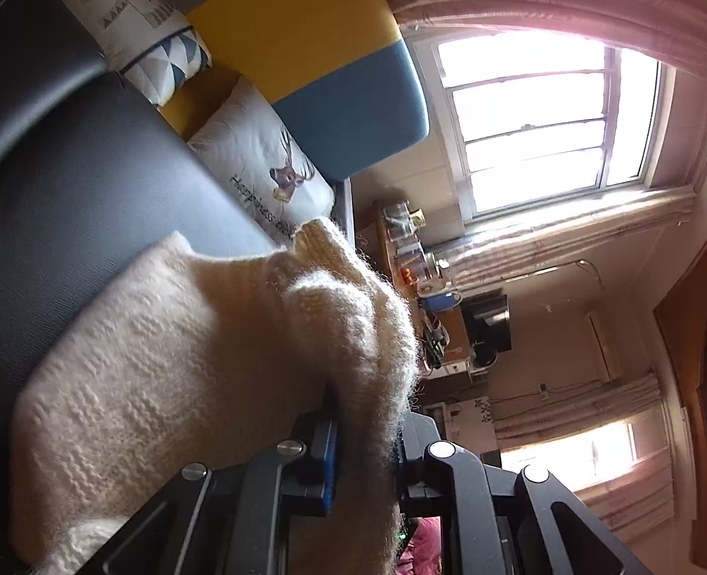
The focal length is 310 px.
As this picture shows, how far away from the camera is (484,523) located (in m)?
0.045

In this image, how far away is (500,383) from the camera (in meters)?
2.682

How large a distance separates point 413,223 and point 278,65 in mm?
1006

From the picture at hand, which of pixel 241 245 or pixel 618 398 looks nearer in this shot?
pixel 241 245

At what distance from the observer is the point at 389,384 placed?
9.3cm

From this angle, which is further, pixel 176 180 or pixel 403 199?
pixel 403 199

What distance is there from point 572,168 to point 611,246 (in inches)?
31.15

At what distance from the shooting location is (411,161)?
1.280m

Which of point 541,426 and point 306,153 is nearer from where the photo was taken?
point 306,153

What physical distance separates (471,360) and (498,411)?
0.780 meters

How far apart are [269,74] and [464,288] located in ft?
5.403

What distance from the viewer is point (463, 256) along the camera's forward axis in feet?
5.279

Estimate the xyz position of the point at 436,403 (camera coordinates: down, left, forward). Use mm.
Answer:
(1061, -765, 2667)

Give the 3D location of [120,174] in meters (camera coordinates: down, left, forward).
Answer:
(-0.115, 0.229, 0.228)

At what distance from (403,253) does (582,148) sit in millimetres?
1161

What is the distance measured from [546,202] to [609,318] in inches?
73.48

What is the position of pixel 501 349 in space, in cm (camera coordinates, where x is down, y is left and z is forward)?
(55.8, -136.2, 260.7)

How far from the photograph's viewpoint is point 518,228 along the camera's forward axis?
151.6 cm

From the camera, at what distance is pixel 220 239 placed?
1.193 ft

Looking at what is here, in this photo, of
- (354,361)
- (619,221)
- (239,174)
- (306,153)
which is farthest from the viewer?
(619,221)

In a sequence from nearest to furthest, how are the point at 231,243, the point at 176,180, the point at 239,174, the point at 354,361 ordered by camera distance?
the point at 354,361 < the point at 176,180 < the point at 231,243 < the point at 239,174

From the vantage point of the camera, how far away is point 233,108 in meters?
0.593

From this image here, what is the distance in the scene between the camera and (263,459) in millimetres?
70
